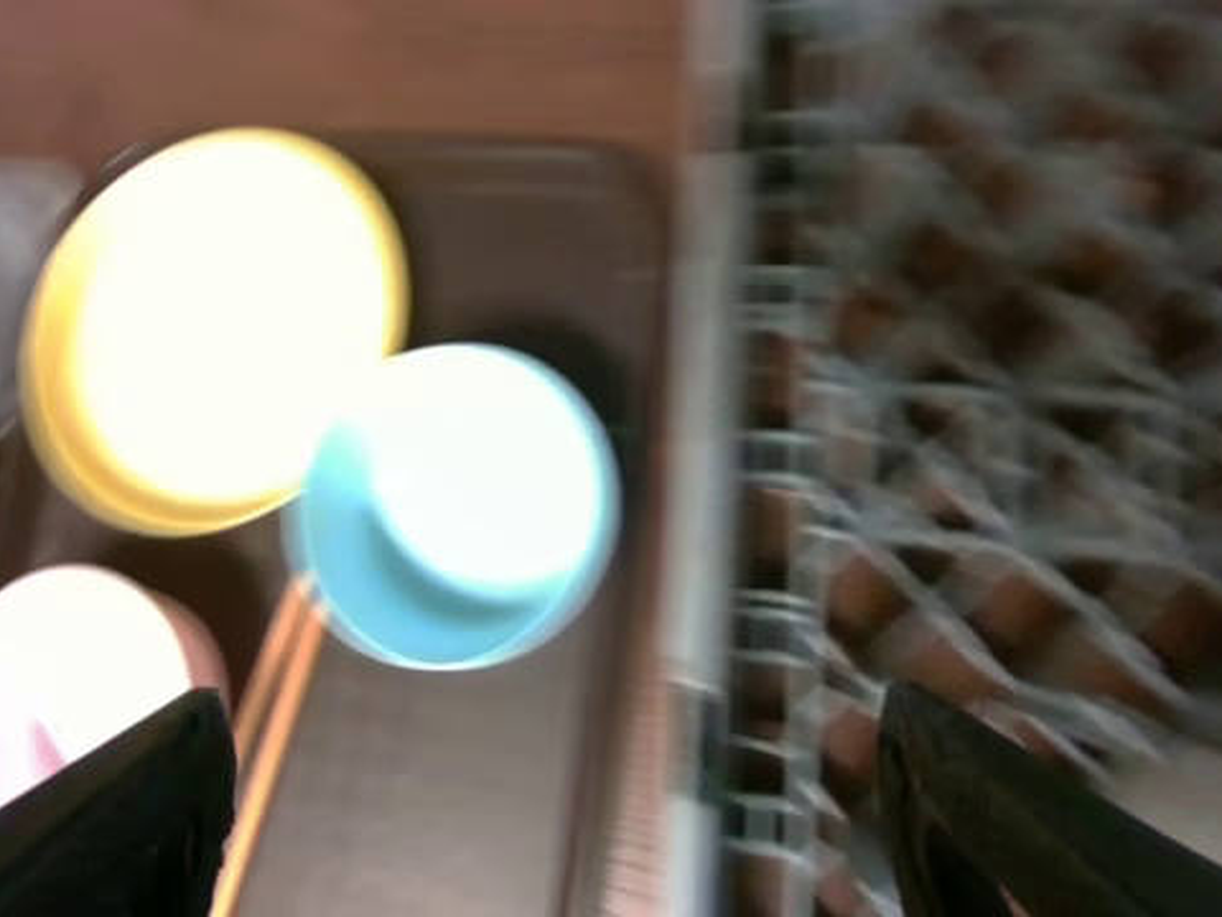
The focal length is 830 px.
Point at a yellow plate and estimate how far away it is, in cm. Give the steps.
Pixel: (220, 309)
Opposite edges: (81, 504), (329, 149)
Apparent span = sqrt((329 - 81)**2 + (504 - 149)**2) = 433 px
Actual span ~ 19.4 cm
Depth = focal length * actual span / apparent span = 830 * 19.4 / 433 = 37.2 cm
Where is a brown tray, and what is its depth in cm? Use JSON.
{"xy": [439, 806], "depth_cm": 32.9}
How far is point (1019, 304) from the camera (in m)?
0.30
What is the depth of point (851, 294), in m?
0.32
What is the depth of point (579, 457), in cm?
31.1
